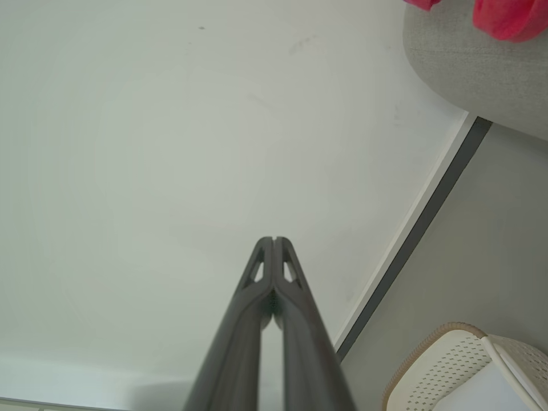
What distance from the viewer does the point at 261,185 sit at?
612mm

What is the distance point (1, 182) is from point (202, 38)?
50.4 centimetres

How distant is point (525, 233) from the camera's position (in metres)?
0.463

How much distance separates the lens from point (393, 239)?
706 mm

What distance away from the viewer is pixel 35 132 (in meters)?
0.527

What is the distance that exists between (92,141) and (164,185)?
0.152 m

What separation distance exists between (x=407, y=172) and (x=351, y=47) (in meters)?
0.284

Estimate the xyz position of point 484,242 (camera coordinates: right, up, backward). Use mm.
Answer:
(418, -72, -535)

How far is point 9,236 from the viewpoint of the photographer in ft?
2.037

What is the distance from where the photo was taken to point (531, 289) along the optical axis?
43.1 cm

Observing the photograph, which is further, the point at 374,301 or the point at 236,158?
the point at 374,301

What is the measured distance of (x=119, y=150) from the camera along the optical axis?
0.557 meters

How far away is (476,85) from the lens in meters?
0.271

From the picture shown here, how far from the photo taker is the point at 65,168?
0.564m

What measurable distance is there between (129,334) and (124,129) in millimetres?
614

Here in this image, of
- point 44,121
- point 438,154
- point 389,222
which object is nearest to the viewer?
point 44,121

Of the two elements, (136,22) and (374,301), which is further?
(374,301)

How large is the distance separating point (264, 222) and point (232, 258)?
0.133 meters

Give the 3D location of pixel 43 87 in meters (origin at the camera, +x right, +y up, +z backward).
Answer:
(-0.406, 0.208, -0.495)

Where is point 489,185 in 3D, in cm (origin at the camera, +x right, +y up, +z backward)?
(43.7, 4.1, -55.4)

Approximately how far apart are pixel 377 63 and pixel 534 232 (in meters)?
0.398

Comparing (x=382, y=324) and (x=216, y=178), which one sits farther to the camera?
(x=382, y=324)

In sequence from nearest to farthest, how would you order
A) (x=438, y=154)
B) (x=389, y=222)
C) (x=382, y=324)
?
(x=438, y=154)
(x=389, y=222)
(x=382, y=324)
